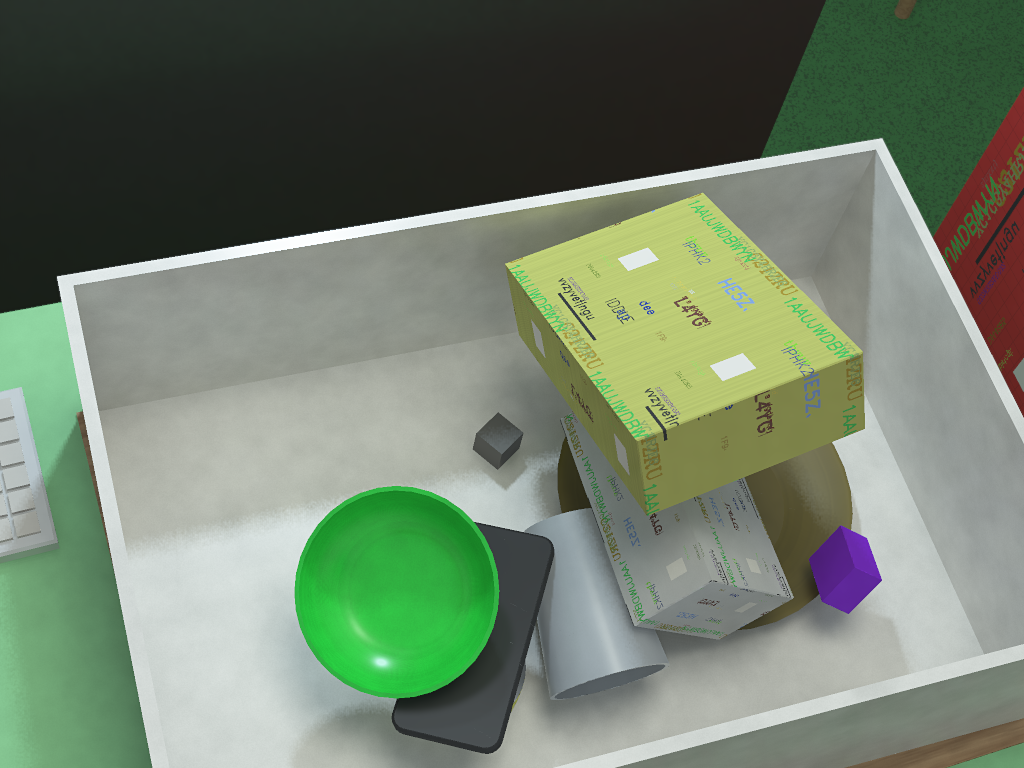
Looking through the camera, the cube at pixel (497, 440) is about 118 cm away.
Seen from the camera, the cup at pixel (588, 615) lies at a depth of 106 cm.
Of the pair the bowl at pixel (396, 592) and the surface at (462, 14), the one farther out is the surface at (462, 14).
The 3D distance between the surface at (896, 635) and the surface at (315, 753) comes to 43 cm.
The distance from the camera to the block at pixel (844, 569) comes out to 112 cm.
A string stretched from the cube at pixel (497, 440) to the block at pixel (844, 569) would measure 27 cm.
